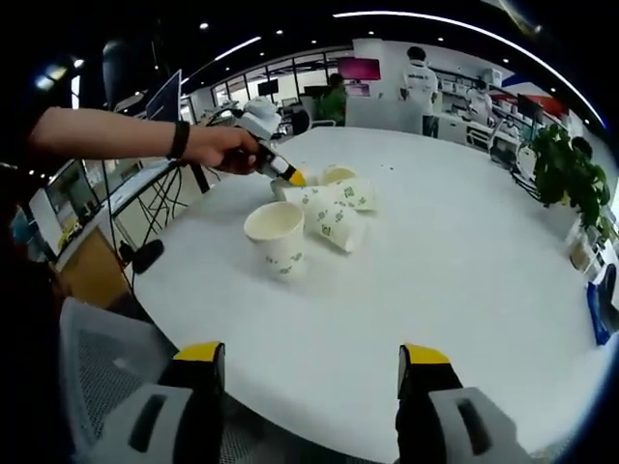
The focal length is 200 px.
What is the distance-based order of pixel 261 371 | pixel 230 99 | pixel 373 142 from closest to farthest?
pixel 261 371 < pixel 373 142 < pixel 230 99

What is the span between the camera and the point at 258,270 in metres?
0.302

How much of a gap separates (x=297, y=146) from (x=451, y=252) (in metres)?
0.718

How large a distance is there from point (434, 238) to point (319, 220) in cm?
20.1

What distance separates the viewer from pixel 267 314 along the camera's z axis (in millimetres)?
245

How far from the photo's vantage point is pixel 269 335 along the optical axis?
0.731 ft

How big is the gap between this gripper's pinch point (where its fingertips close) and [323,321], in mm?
108

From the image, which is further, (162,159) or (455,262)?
(162,159)

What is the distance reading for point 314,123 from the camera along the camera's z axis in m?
1.963

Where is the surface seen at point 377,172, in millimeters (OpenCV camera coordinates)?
(182, -200, 502)

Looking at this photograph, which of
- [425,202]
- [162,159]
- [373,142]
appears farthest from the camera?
[373,142]

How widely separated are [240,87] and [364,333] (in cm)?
608.7

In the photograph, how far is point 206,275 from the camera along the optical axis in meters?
0.308

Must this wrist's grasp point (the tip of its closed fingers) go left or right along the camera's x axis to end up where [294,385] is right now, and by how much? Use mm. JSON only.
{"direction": "left", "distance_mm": 28}

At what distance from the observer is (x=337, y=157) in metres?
0.618

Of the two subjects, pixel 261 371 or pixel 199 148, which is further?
pixel 199 148

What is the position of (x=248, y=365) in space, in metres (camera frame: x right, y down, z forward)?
(-0.071, 0.136, 0.196)

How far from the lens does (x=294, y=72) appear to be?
359.0 cm

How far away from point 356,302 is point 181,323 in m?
0.252

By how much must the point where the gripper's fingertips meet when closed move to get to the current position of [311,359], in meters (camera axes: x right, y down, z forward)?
(-0.009, 0.067, 0.070)

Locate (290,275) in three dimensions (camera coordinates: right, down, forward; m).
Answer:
(-0.026, 0.039, 0.265)

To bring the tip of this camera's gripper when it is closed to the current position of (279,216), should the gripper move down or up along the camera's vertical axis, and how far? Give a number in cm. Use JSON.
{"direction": "up", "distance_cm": 9.5}

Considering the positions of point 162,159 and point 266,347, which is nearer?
point 266,347

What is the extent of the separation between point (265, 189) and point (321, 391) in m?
0.460

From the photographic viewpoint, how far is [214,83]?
3.880 metres

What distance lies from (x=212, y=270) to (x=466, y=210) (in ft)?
1.729

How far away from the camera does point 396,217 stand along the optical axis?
0.354 metres
